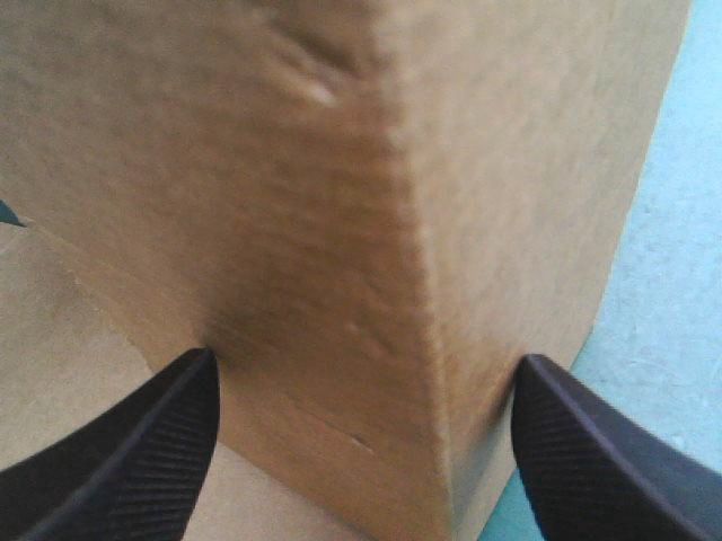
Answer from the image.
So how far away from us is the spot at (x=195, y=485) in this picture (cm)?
10.9 centimetres
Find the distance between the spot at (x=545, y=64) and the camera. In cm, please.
6.9 centimetres
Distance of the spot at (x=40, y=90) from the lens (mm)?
82 millimetres
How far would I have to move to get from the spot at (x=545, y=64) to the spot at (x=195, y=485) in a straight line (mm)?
97 millimetres
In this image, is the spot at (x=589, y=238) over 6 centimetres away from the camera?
yes
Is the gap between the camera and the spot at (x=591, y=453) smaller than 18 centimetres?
yes
